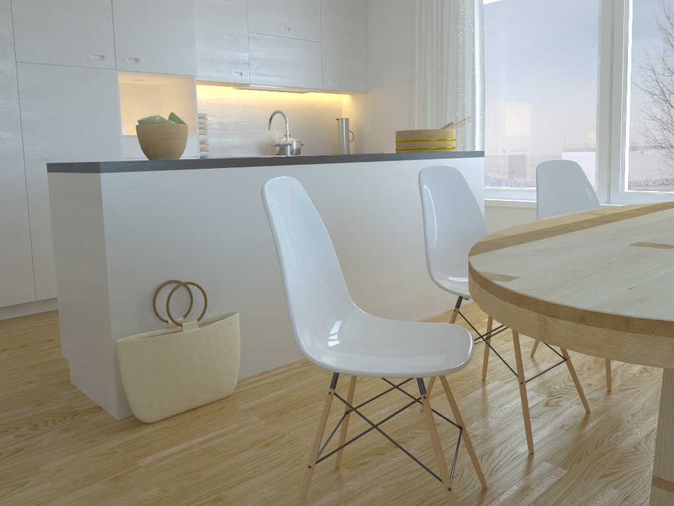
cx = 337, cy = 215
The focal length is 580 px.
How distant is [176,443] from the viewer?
6.46 feet

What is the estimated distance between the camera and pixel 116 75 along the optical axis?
3866 millimetres

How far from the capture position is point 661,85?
391 centimetres

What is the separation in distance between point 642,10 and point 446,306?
2.43 m

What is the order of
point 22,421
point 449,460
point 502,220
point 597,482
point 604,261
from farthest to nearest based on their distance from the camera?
point 502,220
point 22,421
point 449,460
point 597,482
point 604,261

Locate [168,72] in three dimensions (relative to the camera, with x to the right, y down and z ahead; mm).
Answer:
(-1188, -1017, 4115)

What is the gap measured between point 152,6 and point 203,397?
287 centimetres

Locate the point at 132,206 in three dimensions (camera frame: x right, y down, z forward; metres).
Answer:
(-0.75, -0.04, 2.14)

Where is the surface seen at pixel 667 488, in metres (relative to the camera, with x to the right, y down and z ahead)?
(0.69, 0.56, 1.21)

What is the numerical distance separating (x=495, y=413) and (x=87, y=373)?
5.26 ft

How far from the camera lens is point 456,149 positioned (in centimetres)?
491

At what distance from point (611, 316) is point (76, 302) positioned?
2145 mm

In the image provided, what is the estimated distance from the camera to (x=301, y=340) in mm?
1341

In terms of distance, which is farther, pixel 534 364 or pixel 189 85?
pixel 189 85

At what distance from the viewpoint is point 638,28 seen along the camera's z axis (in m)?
3.98

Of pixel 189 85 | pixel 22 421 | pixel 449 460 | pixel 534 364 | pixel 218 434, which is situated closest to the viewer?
pixel 449 460

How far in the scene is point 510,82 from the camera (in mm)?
4717

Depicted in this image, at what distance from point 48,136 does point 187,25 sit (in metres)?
1.27

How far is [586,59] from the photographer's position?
4258 mm

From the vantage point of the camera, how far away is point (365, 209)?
2.97m

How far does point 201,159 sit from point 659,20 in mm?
3286

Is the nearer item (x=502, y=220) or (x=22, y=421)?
(x=22, y=421)

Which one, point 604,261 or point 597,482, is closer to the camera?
point 604,261
